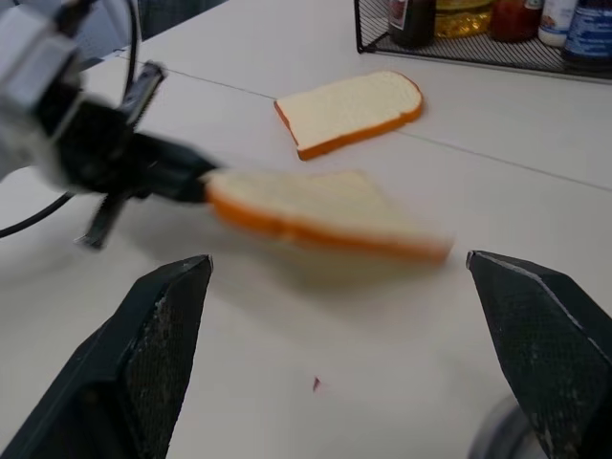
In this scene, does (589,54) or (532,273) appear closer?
(532,273)

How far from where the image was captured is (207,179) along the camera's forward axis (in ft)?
0.73

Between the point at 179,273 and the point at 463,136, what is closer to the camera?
the point at 179,273

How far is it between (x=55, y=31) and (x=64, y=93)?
2.7cm

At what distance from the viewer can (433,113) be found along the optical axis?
1.179ft

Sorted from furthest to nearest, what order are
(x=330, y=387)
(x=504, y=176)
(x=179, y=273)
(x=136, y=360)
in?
(x=504, y=176)
(x=330, y=387)
(x=179, y=273)
(x=136, y=360)

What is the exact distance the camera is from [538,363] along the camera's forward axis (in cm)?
7.2

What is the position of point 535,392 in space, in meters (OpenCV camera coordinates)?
(0.046, 0.032, 0.073)

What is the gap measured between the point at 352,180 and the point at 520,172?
127mm

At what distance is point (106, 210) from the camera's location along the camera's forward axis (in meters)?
0.24

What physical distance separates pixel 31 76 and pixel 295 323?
0.18 metres

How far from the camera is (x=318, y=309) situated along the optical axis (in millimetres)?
225

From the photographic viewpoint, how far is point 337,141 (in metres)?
0.34

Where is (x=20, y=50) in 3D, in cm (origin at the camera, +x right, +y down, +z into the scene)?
(-12.1, -7.8, 16.2)

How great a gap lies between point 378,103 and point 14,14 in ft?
0.94

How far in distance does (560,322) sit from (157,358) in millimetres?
72

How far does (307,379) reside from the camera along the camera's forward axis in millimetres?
196

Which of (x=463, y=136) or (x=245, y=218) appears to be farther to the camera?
(x=463, y=136)

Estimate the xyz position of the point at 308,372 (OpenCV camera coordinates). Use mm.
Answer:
(4, 74, 198)

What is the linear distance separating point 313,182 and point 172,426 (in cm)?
20.9

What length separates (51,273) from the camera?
290 millimetres

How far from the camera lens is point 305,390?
0.19 metres

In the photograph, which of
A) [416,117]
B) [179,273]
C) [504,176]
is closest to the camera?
[179,273]
